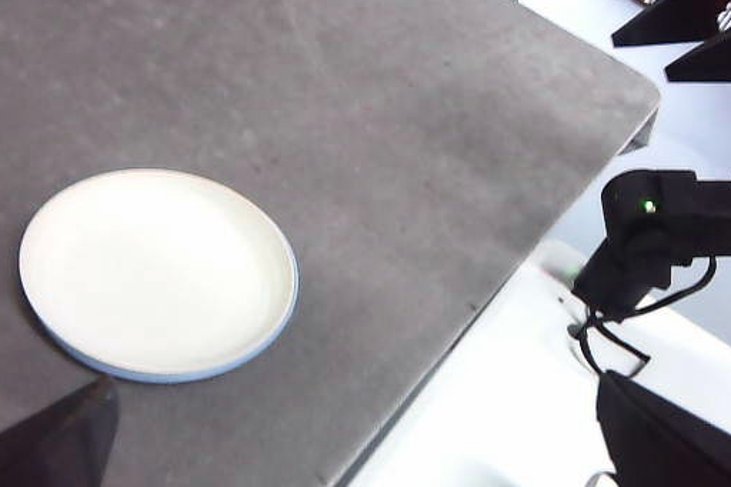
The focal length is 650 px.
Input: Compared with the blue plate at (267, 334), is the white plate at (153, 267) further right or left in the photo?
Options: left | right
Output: left
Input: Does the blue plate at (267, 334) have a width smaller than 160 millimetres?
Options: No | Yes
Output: No
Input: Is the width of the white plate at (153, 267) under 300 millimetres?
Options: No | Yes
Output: Yes
